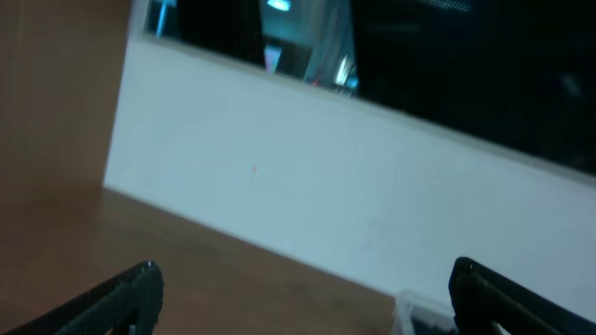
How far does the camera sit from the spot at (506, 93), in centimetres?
The depth is 59.6 centimetres.
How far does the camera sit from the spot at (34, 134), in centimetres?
The depth is 54.3 centimetres.
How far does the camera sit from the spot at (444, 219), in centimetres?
The depth is 62.4 centimetres.
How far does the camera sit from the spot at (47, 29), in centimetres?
The depth is 50.3 centimetres.
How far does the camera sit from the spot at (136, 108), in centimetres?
The depth is 69.3 centimetres.
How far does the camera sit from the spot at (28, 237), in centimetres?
The depth is 48.8 centimetres.
